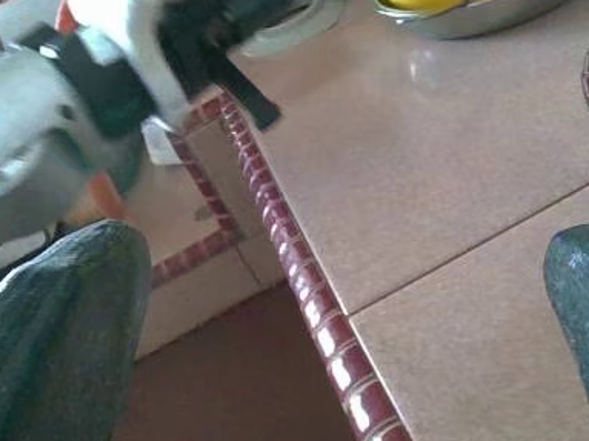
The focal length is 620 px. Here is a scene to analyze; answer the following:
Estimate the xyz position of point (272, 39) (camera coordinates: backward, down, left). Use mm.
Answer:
(-510, -151, 18)

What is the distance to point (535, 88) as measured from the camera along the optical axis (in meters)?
0.299

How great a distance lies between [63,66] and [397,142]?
0.170 m

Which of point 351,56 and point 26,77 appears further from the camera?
point 351,56

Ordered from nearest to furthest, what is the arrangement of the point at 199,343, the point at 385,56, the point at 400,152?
the point at 400,152 → the point at 385,56 → the point at 199,343

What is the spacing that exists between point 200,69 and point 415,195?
111mm

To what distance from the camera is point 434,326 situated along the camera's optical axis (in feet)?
0.714

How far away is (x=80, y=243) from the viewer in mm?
84

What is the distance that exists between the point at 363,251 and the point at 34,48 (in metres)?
0.151

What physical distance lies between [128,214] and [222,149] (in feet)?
0.616

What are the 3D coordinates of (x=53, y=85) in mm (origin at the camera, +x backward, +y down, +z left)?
(-213, -47, 84)

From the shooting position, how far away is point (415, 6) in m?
0.383

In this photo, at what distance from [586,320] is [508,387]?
0.359 ft

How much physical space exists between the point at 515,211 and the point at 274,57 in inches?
12.00

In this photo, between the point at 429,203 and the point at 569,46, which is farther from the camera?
the point at 569,46

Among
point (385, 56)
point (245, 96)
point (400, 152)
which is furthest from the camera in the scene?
point (385, 56)

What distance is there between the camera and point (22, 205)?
0.216m

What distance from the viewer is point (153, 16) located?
0.197m

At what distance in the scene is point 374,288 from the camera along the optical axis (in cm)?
24.5

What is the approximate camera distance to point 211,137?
1.547 ft

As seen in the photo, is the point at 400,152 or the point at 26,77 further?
the point at 400,152

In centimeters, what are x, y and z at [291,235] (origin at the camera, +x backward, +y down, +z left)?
(-29.9, 0.7, 0.2)

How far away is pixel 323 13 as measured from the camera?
500mm
